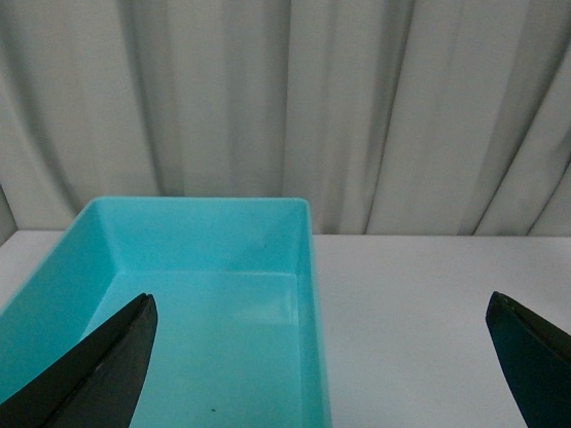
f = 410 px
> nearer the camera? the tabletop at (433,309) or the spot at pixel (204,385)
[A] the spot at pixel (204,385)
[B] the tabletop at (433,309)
A
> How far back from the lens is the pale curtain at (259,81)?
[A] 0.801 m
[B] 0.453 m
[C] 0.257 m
B
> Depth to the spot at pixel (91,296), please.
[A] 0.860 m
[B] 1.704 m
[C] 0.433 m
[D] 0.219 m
C
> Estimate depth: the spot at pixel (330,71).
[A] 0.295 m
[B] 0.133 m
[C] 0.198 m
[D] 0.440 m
D
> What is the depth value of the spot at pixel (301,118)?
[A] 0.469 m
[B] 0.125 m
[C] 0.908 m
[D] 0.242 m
A
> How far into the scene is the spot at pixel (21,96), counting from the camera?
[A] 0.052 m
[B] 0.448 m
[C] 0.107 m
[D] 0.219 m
B
